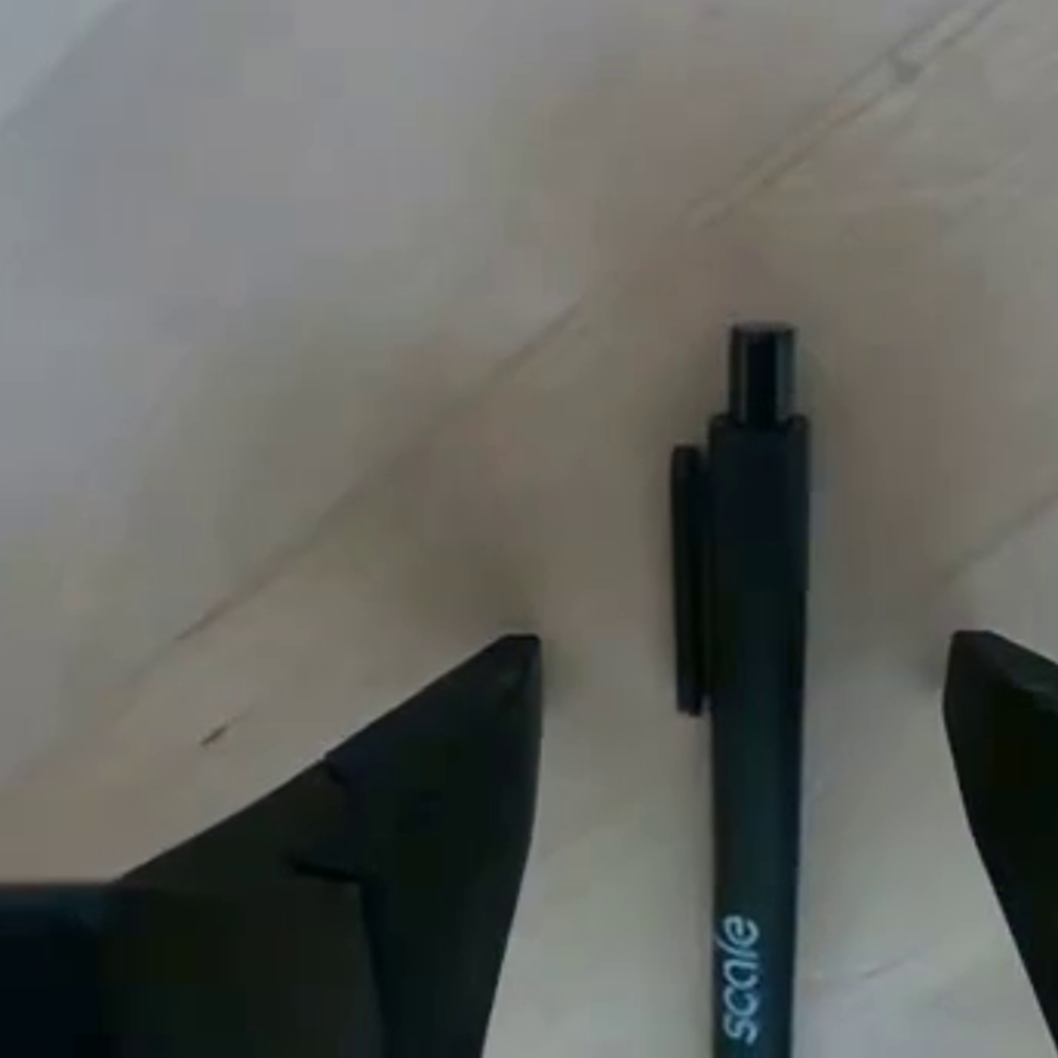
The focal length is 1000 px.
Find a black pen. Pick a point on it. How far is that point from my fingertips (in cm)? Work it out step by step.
Where the fingertips would meet: at (741, 690), depth ~ 11.0 cm
Black pen: at (739, 484), depth ~ 9.9 cm
Forward = object depth - fingertip depth = 9.9 - 11.0 = -1.1 cm
Right of the fingertips ~ -0.1 cm
Down from the fingertips ~ -2.2 cm
Distance = sqrt(forward**2 + right**2 + down**2) = sqrt((-1.1)**2 + (-0.1)**2 + (-2.2)**2) = 2.5 cm
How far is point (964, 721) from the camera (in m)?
0.100
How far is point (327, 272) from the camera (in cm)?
9.8
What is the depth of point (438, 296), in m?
0.099
